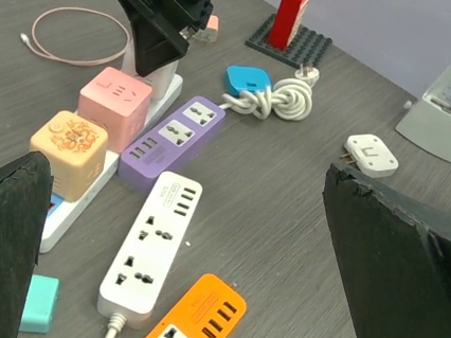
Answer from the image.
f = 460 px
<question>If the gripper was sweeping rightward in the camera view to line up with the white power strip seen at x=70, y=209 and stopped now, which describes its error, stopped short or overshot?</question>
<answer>overshot</answer>
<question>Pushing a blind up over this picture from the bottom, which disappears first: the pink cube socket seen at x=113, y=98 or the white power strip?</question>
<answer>the white power strip</answer>
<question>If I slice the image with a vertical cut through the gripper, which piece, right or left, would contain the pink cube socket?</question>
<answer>left</answer>
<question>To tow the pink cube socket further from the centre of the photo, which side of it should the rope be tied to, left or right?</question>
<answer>left</answer>
